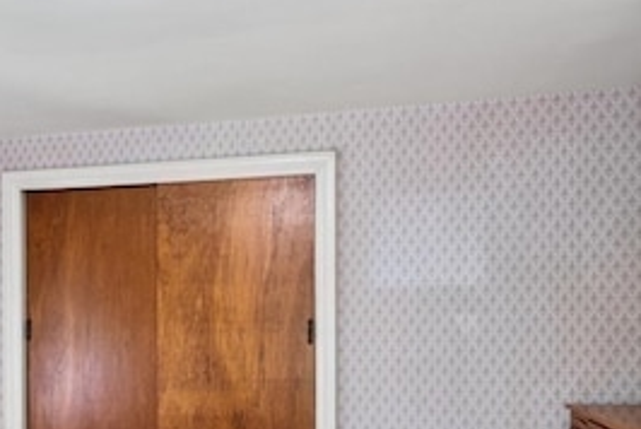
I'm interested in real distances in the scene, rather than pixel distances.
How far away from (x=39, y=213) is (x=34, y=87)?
110cm

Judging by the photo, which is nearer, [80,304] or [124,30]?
[124,30]

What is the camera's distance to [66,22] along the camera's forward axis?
8.77ft

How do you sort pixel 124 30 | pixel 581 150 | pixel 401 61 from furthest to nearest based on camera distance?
pixel 581 150 → pixel 401 61 → pixel 124 30

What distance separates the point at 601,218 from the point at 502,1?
5.03 feet

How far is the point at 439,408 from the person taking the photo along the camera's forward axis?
379 cm

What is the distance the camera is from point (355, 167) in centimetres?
403

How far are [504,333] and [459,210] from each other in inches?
27.1

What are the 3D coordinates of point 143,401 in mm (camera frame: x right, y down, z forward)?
(-1059, 1116, 3976)

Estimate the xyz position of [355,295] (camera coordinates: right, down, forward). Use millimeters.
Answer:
(176, 456, 3932)

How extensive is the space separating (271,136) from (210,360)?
1.33m

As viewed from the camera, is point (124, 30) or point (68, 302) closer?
point (124, 30)

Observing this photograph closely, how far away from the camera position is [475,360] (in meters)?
3.82

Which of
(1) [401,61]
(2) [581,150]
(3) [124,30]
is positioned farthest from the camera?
(2) [581,150]

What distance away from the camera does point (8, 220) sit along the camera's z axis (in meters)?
4.15

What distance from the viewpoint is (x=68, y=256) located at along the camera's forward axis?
4153 mm

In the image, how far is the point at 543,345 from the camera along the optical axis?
3815mm

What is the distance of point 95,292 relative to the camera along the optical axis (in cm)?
410

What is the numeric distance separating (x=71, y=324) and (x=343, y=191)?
182 centimetres

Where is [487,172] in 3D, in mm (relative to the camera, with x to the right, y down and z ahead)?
(839, -192, 3971)

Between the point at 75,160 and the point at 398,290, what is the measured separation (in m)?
2.08

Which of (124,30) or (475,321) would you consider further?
(475,321)

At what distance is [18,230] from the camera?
4.14 meters
